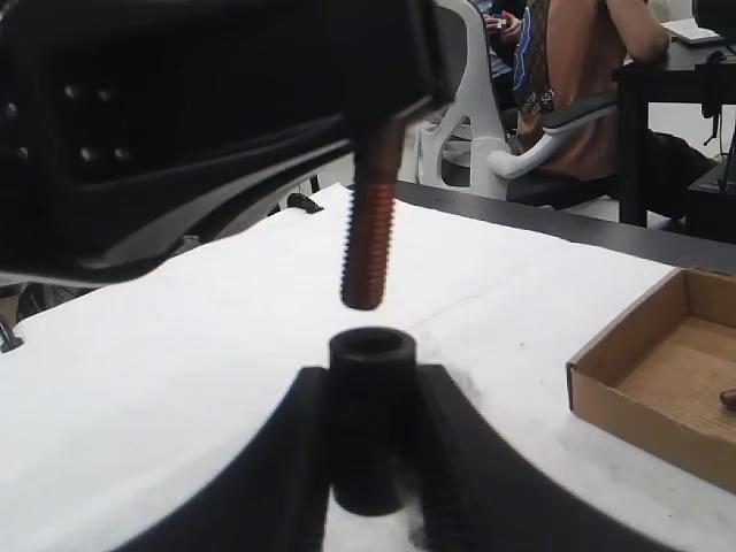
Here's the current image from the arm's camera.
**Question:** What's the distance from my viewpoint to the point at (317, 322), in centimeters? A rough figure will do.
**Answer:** 54 cm

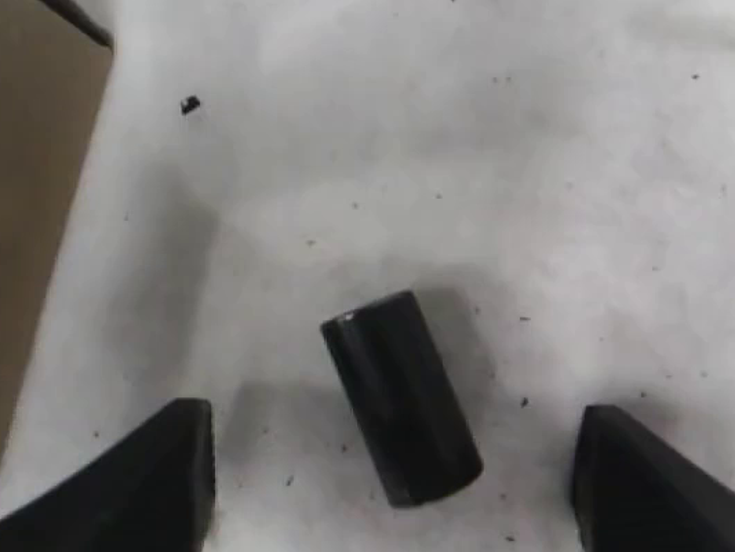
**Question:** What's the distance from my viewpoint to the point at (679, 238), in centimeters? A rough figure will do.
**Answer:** 12 cm

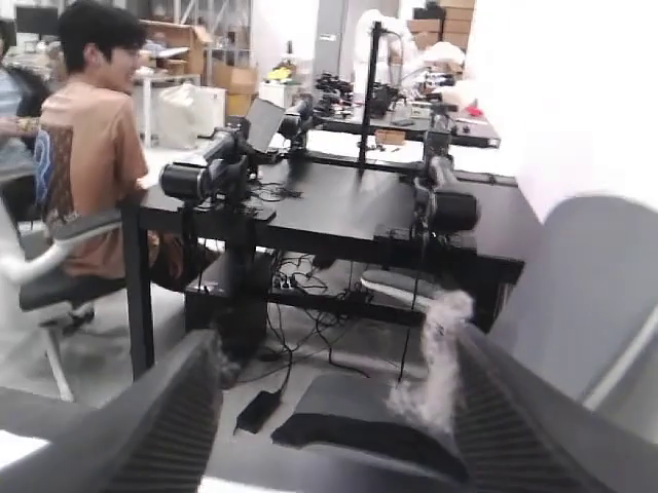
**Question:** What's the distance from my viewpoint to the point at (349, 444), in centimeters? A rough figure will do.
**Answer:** 106 cm

